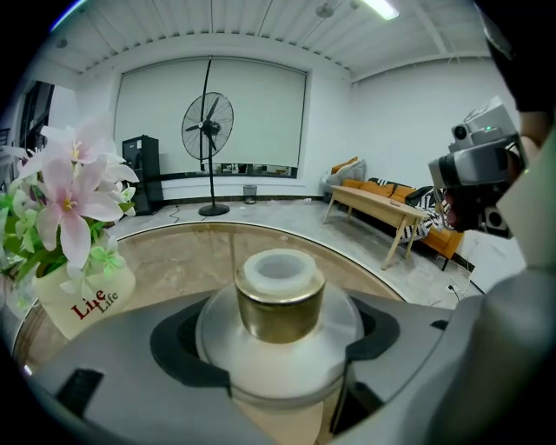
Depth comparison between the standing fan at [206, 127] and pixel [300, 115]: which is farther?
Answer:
pixel [300, 115]
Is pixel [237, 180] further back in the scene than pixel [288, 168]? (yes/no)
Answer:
no
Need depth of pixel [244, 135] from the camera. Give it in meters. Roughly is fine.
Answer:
1.9
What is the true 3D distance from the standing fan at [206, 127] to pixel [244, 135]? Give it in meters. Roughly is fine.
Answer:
0.9
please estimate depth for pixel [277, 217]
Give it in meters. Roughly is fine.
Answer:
1.6
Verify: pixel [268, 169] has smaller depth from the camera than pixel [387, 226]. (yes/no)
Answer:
no
